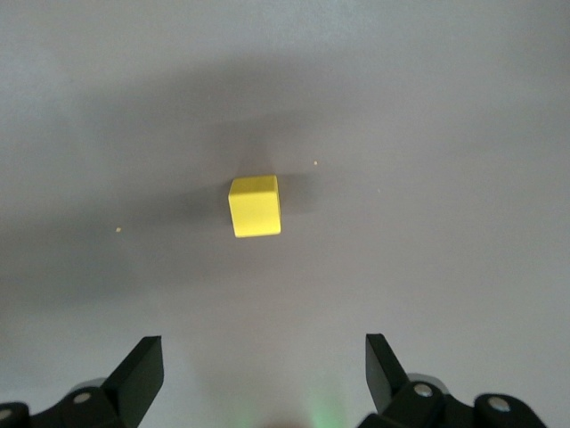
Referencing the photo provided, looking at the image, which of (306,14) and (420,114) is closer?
(306,14)

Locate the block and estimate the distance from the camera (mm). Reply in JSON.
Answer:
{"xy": [256, 206], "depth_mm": 361}

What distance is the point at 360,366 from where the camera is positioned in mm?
546

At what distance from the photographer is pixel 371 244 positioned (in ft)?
1.447

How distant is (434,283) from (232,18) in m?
0.405

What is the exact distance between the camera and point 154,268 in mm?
452

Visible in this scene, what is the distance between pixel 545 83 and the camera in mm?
354

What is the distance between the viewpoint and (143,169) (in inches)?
15.35

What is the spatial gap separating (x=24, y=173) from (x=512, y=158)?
0.558m

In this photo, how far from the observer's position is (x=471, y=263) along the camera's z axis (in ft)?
1.498

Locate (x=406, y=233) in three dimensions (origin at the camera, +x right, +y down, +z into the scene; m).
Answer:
(0.150, 0.022, 0.434)

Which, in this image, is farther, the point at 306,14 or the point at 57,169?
the point at 57,169

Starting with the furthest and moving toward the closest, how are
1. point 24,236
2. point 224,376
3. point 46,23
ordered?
point 224,376 > point 24,236 > point 46,23

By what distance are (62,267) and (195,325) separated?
0.192 m

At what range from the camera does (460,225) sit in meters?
0.430

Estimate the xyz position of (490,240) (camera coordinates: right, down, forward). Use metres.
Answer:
(0.261, 0.032, 0.441)

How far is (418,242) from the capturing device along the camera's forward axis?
1.443 ft

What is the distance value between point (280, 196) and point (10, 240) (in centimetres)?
34.6
